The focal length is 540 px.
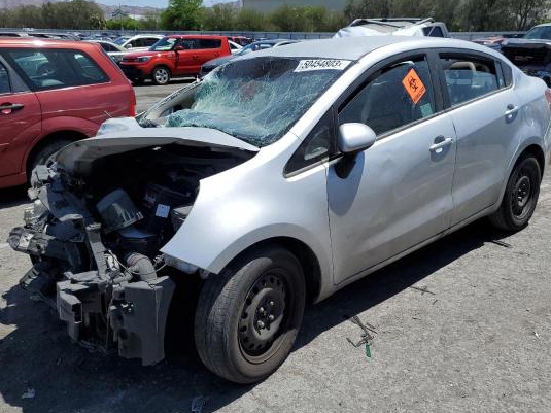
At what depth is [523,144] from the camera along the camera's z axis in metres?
4.47

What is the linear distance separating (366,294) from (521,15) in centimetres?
5914

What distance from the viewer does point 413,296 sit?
3863mm

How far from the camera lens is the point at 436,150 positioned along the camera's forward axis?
3.65 metres

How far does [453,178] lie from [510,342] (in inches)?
46.7

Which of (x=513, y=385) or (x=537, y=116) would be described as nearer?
(x=513, y=385)

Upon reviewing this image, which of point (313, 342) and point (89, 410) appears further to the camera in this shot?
point (313, 342)

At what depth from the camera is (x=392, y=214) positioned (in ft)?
11.3

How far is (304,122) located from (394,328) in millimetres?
1439

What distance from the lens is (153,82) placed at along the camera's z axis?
21.1 m

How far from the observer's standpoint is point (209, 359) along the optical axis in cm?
274

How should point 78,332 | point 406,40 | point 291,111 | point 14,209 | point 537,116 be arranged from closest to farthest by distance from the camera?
point 78,332, point 291,111, point 406,40, point 537,116, point 14,209

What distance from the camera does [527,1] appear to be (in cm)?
5310

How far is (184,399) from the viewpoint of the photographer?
2.88 metres

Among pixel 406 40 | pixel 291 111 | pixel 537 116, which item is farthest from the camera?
pixel 537 116

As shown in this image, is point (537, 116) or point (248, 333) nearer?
point (248, 333)

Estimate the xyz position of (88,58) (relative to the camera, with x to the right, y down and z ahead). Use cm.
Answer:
(-222, -176, 649)

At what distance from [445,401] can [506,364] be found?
1.73ft

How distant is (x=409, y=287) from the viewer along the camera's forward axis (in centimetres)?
399

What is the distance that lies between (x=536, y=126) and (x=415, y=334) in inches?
93.1

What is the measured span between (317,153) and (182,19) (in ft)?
270

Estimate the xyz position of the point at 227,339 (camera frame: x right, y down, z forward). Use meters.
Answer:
(-0.24, 0.65, 2.70)

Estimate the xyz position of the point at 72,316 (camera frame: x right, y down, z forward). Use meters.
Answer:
(-0.96, 0.52, 2.60)
